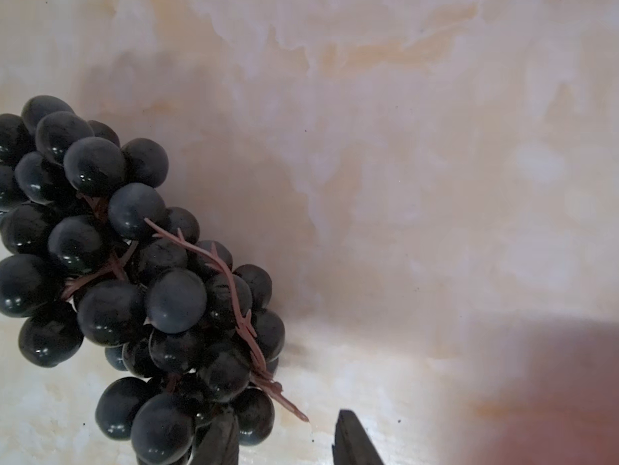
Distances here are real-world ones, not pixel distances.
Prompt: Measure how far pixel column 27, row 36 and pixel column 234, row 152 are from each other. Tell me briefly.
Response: Around 12.9 centimeters.

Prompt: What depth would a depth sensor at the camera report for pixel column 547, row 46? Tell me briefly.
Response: Maybe 12.5 centimeters.

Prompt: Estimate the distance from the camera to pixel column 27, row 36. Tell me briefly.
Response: It's roughly 16.2 centimeters from the lens.

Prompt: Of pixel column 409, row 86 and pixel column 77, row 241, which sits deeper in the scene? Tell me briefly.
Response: It's pixel column 409, row 86.

